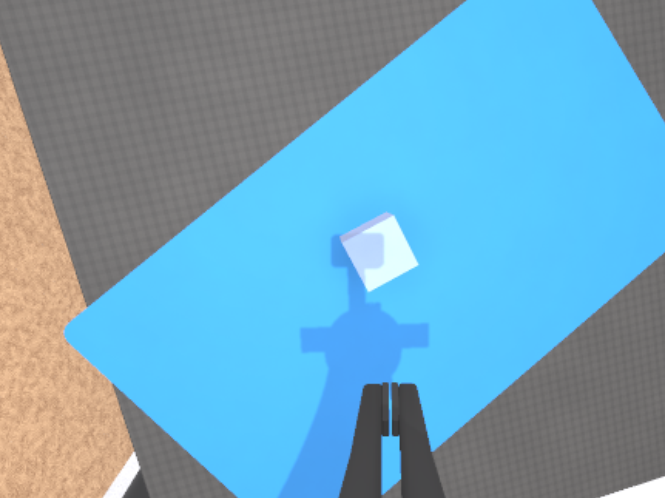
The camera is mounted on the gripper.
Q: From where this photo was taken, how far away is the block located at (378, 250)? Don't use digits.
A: thirty-seven centimetres
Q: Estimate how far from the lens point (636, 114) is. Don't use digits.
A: thirty-nine centimetres
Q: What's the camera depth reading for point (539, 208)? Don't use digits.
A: forty-one centimetres
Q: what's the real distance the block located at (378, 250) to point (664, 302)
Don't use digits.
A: thirty-five centimetres
